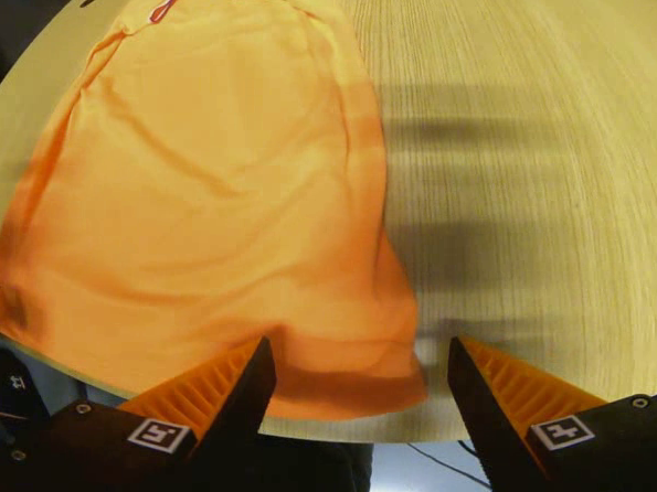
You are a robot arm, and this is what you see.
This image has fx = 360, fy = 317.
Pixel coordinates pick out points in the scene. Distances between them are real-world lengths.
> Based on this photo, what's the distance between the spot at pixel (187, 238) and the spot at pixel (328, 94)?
13.0 centimeters.
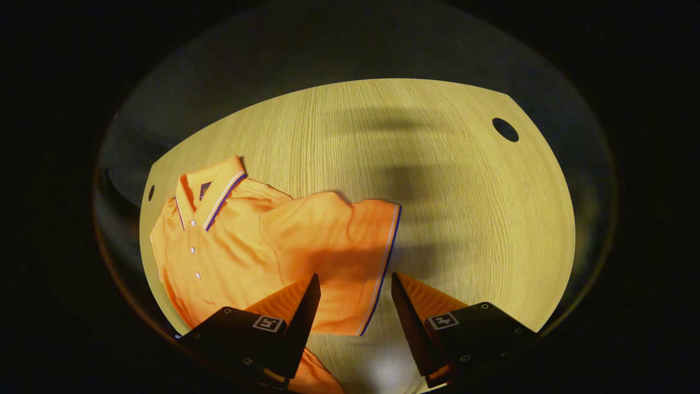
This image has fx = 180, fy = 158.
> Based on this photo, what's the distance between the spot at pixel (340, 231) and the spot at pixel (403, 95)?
23.9 centimeters.
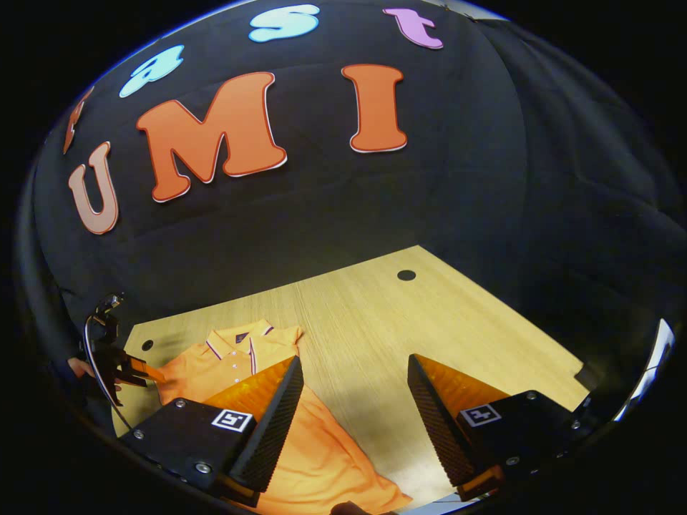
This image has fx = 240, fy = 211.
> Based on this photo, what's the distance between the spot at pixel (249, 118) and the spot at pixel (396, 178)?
41.7 centimeters.
